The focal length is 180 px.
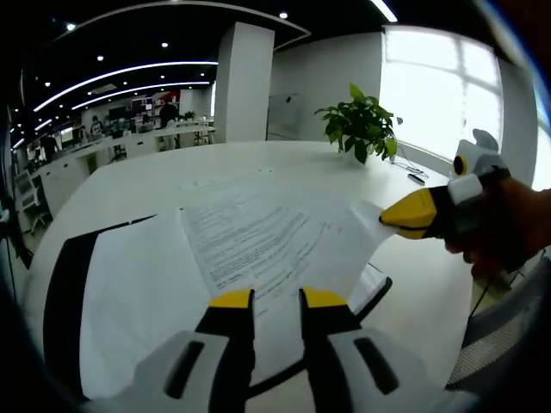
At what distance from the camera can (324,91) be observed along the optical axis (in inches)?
96.22

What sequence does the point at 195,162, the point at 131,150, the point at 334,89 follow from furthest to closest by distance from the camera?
the point at 334,89 → the point at 131,150 → the point at 195,162

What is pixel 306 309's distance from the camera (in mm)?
83

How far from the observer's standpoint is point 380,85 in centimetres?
173.5

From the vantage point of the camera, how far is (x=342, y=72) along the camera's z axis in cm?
209.9

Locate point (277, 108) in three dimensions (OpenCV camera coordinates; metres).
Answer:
(0.004, -1.933, 3.212)

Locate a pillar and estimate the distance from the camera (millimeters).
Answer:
(244, 82), 2273 millimeters

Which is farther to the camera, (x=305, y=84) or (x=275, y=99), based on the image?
(x=275, y=99)

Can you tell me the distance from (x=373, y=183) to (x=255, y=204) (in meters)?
0.429

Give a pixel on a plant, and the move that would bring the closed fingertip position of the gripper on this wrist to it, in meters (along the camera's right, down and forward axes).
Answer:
(362, 128), offset (0.354, -0.389, 0.540)

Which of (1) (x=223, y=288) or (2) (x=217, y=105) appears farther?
(2) (x=217, y=105)

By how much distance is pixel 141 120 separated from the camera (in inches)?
118.88

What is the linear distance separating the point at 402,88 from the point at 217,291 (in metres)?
2.652

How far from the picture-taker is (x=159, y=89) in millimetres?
4396

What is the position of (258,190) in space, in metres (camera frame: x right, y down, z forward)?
(-0.043, -0.037, 0.411)

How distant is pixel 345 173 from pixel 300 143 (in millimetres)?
639

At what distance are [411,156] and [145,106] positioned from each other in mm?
5610

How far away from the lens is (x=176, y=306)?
14.0cm

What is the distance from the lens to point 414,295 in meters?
0.168
